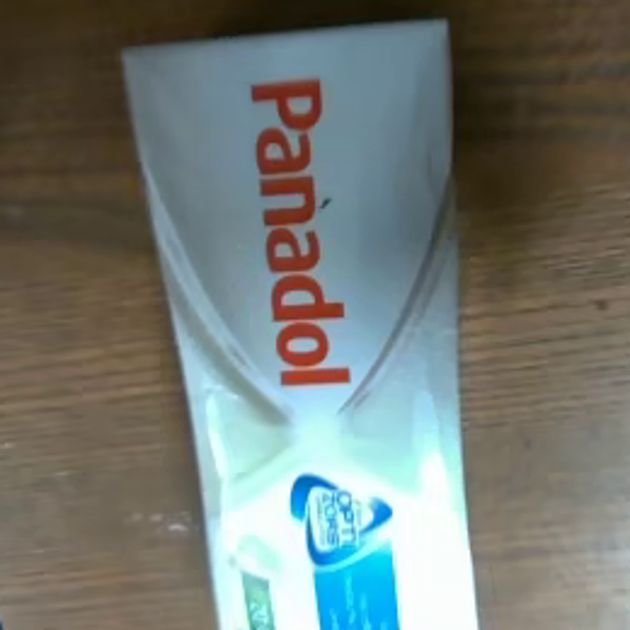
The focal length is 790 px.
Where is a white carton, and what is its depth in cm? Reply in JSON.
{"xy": [291, 124], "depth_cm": 11.9}
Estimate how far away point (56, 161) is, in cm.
15.3
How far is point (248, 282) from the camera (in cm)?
12.6
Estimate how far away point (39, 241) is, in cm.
15.8
